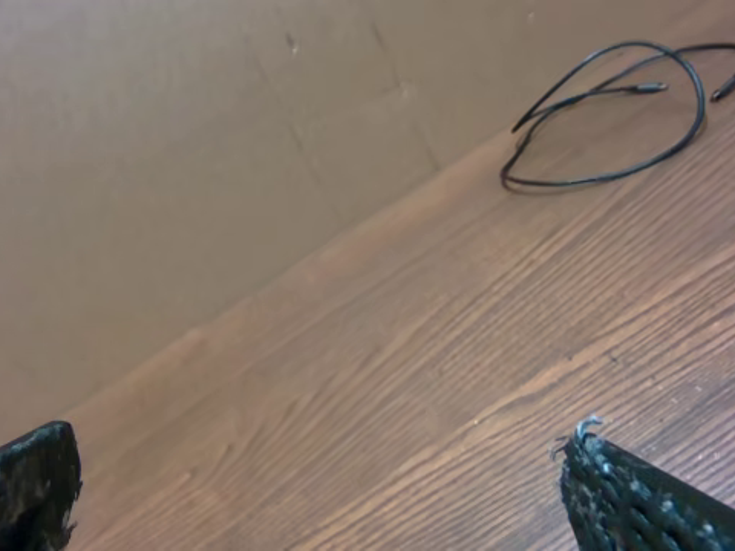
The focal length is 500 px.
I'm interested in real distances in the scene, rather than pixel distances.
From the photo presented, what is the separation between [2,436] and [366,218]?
53.0 cm

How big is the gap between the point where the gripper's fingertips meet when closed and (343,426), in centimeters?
27.2

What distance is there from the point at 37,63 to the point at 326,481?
49.4 centimetres

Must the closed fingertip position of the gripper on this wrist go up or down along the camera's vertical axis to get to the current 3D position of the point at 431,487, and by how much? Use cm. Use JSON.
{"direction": "down", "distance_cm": 8.7}

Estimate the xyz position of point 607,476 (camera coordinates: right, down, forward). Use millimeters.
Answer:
(39, 33, 85)

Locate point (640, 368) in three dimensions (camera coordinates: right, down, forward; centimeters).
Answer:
(15.3, 5.2, 29.1)

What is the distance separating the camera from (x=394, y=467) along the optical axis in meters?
0.31

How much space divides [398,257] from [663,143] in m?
0.26

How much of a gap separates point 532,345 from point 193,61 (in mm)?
451

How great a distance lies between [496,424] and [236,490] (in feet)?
0.62

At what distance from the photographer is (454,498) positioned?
275mm

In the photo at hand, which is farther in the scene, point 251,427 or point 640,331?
point 251,427

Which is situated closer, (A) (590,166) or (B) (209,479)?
(B) (209,479)

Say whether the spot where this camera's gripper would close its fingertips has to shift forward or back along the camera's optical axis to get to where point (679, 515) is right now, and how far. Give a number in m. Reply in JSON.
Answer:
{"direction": "back", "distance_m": 0.025}

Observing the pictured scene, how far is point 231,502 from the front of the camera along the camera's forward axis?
1.123 ft

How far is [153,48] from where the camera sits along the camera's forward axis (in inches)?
20.15

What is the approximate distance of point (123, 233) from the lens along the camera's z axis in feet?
1.82

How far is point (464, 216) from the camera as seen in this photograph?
530 millimetres

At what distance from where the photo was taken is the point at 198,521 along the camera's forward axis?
0.34 meters

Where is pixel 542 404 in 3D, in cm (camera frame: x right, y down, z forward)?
(10.2, 7.6, 30.0)

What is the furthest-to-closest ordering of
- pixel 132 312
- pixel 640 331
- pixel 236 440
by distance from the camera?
pixel 132 312 > pixel 236 440 > pixel 640 331

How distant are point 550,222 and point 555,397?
0.648 feet

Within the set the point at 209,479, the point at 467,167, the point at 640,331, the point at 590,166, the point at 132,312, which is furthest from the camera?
the point at 467,167

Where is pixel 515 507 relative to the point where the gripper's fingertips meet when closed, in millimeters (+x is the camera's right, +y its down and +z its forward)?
(83, 83, 161)

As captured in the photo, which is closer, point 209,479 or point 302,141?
point 209,479

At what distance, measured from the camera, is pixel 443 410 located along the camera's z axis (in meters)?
0.33

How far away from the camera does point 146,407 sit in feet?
1.66
